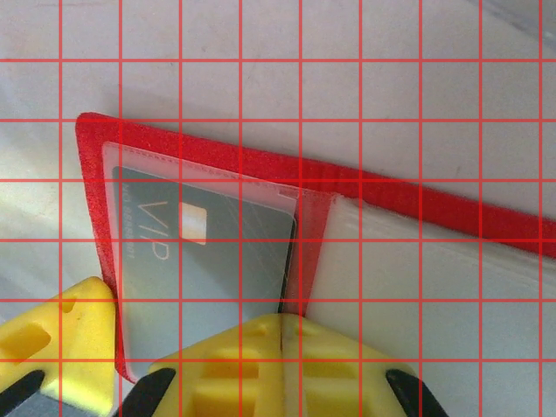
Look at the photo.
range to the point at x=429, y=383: 8.5 cm
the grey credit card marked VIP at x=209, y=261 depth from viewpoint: 9.4 cm
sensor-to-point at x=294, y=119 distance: 7.8 cm
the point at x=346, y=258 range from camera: 8.0 cm
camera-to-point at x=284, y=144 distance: 8.1 cm
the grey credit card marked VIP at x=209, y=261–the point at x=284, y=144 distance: 3.8 cm
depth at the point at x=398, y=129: 6.9 cm
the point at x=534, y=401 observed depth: 7.5 cm
